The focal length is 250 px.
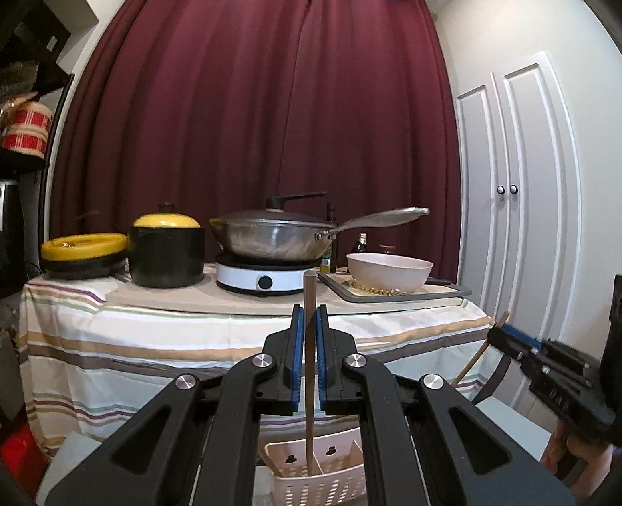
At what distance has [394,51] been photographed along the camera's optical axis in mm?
875

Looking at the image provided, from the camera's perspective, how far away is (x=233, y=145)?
81.9 cm

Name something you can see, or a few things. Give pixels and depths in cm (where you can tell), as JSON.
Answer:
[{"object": "white bowl", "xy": [390, 270], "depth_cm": 52.3}, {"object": "black pot", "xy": [166, 249], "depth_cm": 49.3}, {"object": "brown wooden chopstick", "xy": [309, 374]}, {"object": "white perforated utensil basket", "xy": [318, 486]}, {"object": "wok", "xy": [278, 237], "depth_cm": 48.7}, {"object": "striped cloth", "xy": [190, 334], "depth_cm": 38.5}]

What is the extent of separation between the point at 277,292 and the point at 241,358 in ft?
0.573

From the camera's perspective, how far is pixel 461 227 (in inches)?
40.11

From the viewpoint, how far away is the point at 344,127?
907 millimetres

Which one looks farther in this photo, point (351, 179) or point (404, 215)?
point (351, 179)

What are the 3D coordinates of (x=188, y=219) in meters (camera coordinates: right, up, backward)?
(-0.300, 0.082, -0.547)

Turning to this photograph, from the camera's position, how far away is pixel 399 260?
69.8 centimetres

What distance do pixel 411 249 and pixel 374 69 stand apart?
0.844 m

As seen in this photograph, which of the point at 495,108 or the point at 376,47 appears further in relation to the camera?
the point at 376,47

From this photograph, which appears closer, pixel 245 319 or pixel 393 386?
pixel 393 386

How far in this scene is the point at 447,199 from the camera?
883 millimetres

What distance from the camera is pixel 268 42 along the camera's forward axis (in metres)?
0.767

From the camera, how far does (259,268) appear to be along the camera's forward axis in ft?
1.635

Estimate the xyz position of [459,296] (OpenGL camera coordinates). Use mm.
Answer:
(424, -123, -606)

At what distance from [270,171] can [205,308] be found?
599mm
